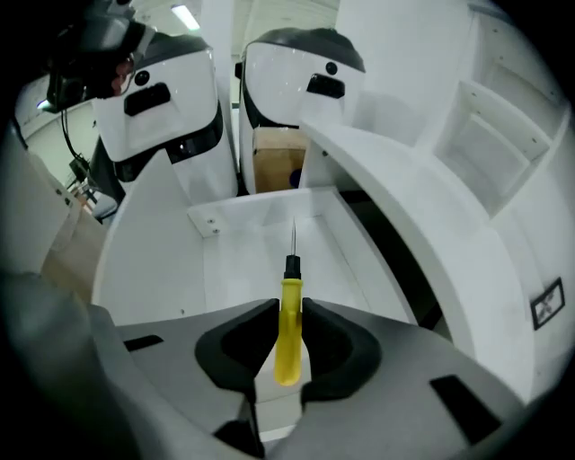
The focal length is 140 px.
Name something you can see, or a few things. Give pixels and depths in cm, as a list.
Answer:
- open white drawer (234, 255): 26.2 cm

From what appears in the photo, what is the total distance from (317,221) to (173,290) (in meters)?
0.306

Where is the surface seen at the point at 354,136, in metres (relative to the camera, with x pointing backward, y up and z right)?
(-0.177, 0.151, 0.101)

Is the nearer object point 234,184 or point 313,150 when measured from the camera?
point 313,150

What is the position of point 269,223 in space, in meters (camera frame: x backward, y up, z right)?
(-0.304, 0.019, -0.048)

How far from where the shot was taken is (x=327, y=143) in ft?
0.473

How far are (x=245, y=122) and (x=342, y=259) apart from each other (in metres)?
0.703

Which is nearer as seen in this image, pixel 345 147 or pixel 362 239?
pixel 345 147

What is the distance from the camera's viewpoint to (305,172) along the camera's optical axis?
263 mm

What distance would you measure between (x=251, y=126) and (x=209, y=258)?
0.581 m

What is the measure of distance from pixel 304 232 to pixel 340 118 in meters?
0.605

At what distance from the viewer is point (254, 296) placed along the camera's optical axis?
22.6 centimetres

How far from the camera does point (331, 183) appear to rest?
0.300 m

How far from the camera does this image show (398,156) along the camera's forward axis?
0.168 metres

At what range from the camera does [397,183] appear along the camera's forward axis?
107 mm

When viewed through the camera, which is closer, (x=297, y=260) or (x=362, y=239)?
(x=297, y=260)

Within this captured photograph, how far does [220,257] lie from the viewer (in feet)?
0.842

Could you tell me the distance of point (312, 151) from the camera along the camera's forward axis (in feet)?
0.737
